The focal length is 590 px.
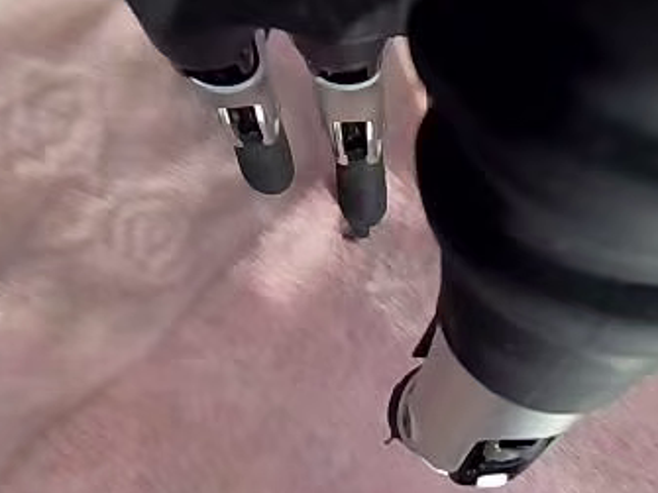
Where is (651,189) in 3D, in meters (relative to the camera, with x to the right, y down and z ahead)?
(0.028, -0.005, 0.049)

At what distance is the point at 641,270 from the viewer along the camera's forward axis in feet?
0.18

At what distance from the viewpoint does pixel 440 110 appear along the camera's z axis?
0.197 ft

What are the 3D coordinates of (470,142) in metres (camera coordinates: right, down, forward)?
(0.014, -0.010, 0.058)

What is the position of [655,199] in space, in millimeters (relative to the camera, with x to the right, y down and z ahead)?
(29, -4, 49)

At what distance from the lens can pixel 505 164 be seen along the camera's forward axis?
5.5 cm

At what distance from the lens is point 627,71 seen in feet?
0.13

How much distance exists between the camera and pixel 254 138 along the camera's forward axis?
16.0cm

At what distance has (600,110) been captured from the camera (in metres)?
0.05

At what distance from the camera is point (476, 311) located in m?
0.07

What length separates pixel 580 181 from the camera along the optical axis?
5.1 centimetres

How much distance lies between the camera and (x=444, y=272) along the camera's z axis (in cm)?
7.2
